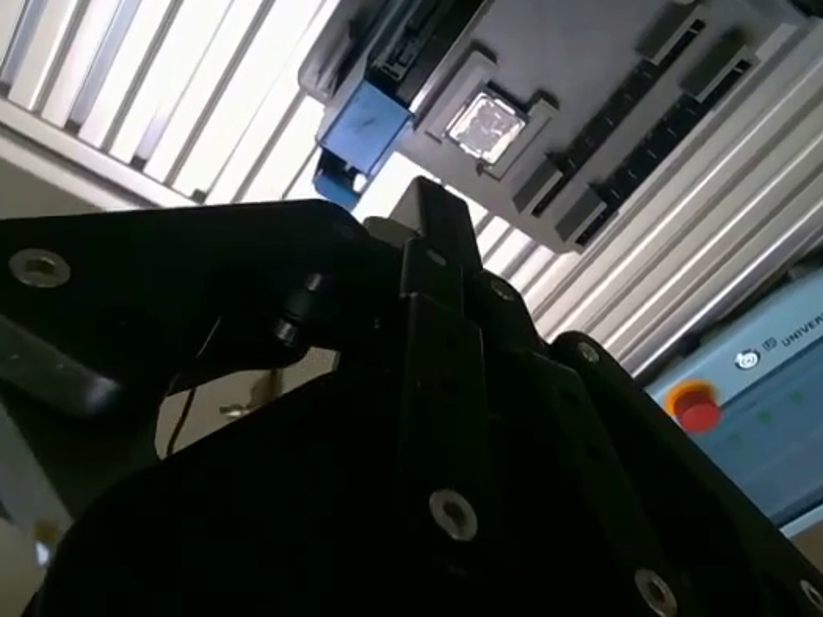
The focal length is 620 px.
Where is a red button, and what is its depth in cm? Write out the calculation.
Position in the image: (698, 414)
Endpoints: (686, 390), (707, 430)
Span in the image = √((707 − 686)² + (430 − 390)²) = 45 px
Actual span ≈ 3.0 cm
Distance = focal length × actual span ÷ span in the image = 620 × 3.0 ÷ 45 = 41.3 cm
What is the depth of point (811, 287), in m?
0.402
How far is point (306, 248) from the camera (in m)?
0.107
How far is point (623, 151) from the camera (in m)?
0.367
